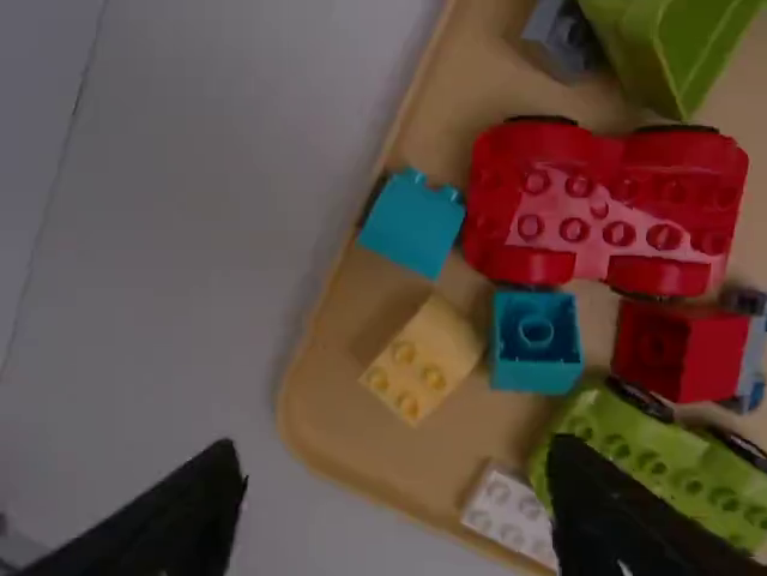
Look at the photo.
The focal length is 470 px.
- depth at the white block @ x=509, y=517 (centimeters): 21.5
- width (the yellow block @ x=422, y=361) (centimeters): 3.3
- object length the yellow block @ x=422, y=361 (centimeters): 4.9
